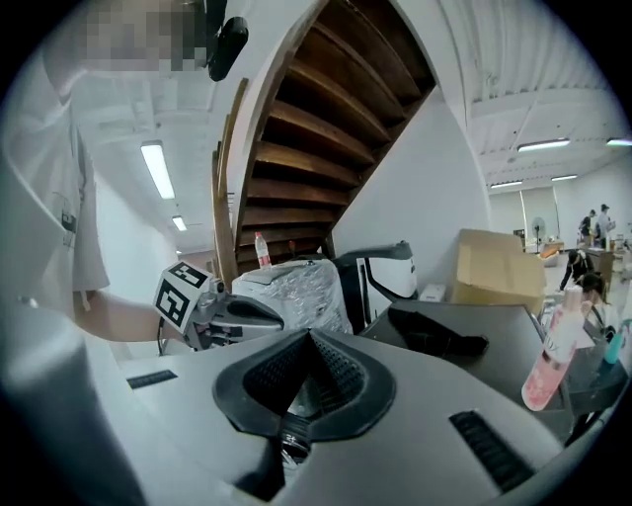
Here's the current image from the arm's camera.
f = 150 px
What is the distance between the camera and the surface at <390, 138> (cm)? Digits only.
111.6
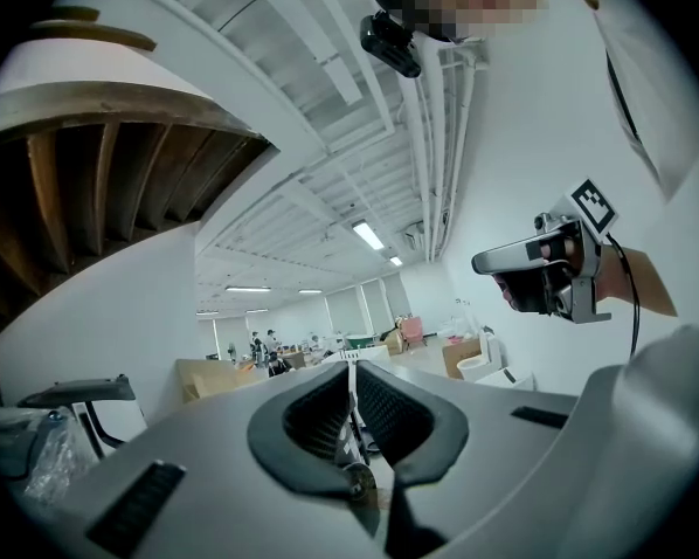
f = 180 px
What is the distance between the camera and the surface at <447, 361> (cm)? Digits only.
244.7
